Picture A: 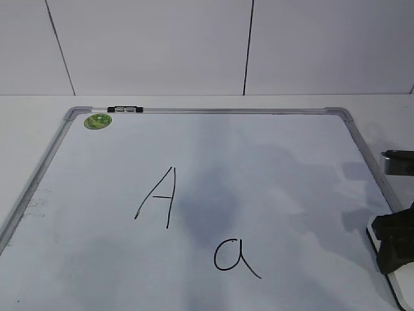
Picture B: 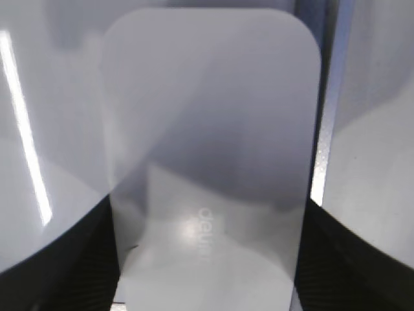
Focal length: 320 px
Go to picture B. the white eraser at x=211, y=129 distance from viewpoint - 94 mm.
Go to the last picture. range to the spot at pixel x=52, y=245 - 82 mm.
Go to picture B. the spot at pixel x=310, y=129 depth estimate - 94 mm.
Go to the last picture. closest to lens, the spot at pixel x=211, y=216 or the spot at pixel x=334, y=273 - The spot at pixel x=334, y=273.
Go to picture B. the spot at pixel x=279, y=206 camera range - 101 mm.
